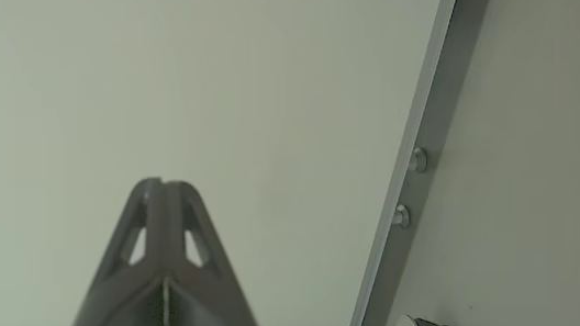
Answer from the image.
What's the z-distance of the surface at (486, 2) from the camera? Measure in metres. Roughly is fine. It's 0.78 m away.
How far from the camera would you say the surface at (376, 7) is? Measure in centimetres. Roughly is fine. Close to 70 cm.
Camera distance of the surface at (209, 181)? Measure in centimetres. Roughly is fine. Somewhere near 75 cm.
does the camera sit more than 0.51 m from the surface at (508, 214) yes
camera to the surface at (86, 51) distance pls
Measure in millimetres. 612 mm from the camera.
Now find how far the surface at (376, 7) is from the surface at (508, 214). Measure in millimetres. Best guess: 306 mm.
